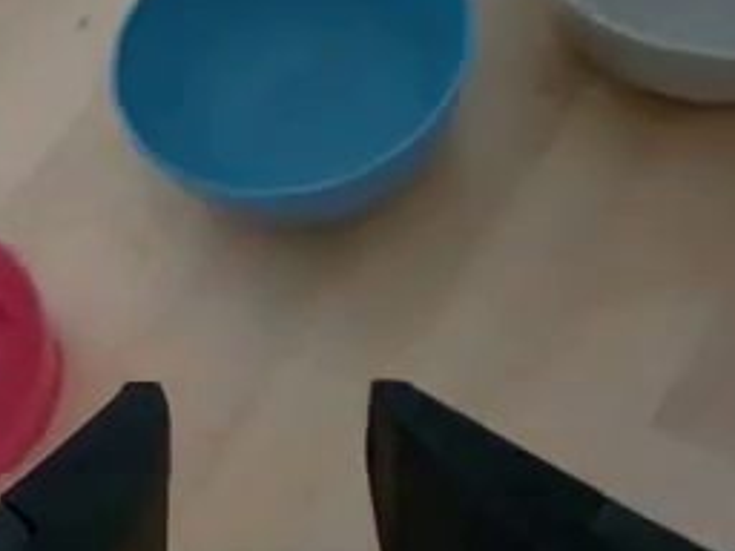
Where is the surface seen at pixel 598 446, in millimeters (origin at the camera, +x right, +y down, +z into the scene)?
(83, 63, 365)

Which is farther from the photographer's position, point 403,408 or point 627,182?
point 627,182

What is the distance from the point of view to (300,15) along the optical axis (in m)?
0.419

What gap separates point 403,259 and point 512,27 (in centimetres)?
13.0

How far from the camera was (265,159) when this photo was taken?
1.359ft

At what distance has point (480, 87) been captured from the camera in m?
0.441

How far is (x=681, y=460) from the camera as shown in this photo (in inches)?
14.17

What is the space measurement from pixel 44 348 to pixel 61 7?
215 millimetres

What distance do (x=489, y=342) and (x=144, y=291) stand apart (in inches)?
5.99

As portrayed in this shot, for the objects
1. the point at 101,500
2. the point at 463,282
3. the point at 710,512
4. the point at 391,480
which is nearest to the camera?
the point at 101,500

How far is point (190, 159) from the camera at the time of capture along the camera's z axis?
396mm

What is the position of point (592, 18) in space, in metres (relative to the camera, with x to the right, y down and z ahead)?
(0.082, -0.097, 0.369)

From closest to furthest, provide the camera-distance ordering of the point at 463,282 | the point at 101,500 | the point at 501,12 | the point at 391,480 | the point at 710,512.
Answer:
1. the point at 101,500
2. the point at 391,480
3. the point at 710,512
4. the point at 463,282
5. the point at 501,12

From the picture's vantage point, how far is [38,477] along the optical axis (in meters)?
0.075

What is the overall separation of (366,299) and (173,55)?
0.446 ft

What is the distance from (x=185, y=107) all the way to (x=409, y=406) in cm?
32.6

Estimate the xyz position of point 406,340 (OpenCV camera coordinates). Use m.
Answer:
(0.014, 0.026, 0.392)

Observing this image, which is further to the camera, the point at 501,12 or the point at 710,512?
the point at 501,12

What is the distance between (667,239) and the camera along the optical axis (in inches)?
15.66

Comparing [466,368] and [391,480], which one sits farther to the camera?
[466,368]

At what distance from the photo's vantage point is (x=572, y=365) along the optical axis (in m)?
0.379

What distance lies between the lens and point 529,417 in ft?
1.220

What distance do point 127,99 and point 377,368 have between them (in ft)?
0.498
